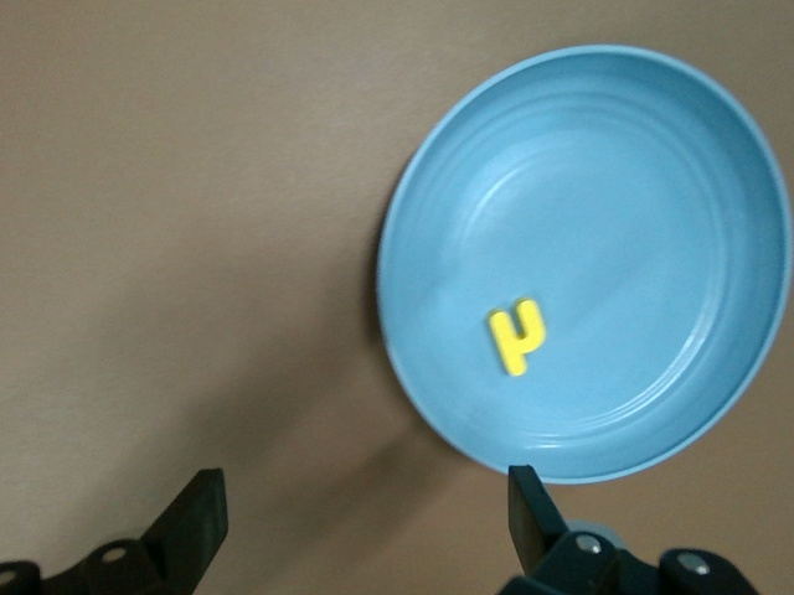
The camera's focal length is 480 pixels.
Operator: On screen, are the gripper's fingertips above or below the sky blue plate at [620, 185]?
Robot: below
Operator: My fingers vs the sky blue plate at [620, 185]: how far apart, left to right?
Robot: 11.8 centimetres to the right
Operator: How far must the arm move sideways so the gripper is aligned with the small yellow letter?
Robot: 6.7 centimetres to the right
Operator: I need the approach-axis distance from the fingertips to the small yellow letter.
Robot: 7.2 centimetres
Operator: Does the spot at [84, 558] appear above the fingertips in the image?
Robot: no
